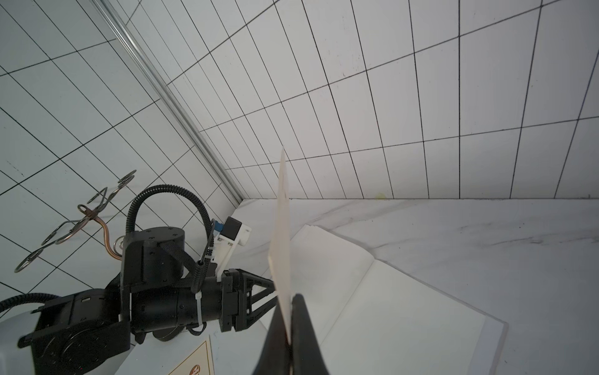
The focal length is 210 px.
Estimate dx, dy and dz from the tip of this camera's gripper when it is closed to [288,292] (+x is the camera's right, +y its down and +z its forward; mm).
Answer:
(-1, -14, -15)

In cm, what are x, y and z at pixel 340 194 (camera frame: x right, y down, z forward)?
(14.9, 1.9, 62.9)

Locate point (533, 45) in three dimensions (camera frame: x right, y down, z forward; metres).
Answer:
(0.333, -0.180, 0.287)

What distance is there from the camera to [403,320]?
0.344 m

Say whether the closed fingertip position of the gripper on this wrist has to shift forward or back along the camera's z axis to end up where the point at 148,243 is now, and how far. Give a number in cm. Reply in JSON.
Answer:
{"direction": "forward", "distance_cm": 17.0}

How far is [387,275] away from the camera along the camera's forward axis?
1.331 ft

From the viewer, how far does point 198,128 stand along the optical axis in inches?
29.39

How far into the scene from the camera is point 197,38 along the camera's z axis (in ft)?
1.723

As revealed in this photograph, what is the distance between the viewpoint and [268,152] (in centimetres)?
66.4

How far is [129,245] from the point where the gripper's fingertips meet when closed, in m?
0.255

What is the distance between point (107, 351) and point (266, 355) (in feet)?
0.969

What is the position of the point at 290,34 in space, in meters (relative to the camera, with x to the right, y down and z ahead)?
(0.001, -0.286, 0.421)

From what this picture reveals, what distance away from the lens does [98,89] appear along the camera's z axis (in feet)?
1.888

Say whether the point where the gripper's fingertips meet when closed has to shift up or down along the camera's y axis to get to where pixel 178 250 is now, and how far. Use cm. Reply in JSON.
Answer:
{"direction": "down", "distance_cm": 2.8}

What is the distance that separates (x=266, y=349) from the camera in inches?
2.56

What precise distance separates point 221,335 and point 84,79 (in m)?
0.703

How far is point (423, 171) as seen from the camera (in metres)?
0.467

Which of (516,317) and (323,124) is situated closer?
(516,317)

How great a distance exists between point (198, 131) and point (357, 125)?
566mm

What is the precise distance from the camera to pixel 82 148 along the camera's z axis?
21.41 inches

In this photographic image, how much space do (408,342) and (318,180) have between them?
407 millimetres

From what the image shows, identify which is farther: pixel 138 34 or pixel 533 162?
pixel 138 34

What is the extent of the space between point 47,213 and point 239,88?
1.748 feet

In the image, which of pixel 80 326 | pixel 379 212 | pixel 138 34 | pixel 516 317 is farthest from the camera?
pixel 138 34

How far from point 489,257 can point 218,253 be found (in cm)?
45.7

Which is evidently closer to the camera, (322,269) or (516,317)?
(516,317)

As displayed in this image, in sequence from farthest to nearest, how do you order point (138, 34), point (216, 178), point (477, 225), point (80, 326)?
point (216, 178), point (138, 34), point (477, 225), point (80, 326)
